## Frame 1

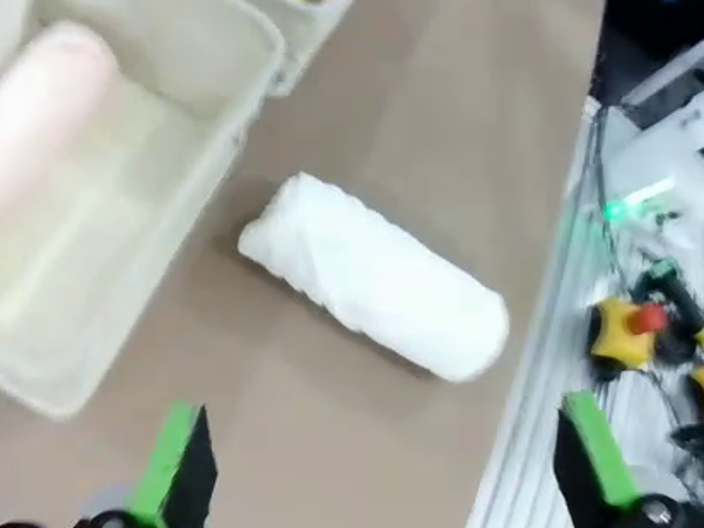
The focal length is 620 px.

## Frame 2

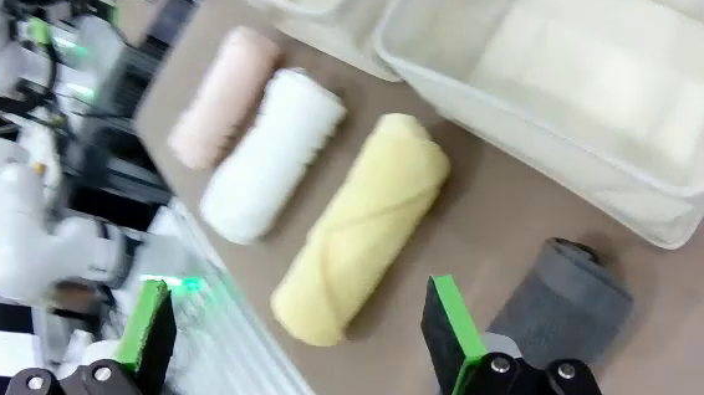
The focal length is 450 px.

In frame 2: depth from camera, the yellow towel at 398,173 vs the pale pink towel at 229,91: closer
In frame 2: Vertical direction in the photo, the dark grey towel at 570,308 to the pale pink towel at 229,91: up.
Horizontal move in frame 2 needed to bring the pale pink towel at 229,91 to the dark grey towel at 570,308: right.
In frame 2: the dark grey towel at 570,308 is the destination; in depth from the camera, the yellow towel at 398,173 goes closer
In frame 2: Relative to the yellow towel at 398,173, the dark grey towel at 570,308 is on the right in the image.
